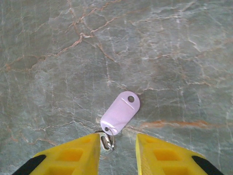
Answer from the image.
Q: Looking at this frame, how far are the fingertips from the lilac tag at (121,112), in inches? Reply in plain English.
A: Distance is 1.4 inches.
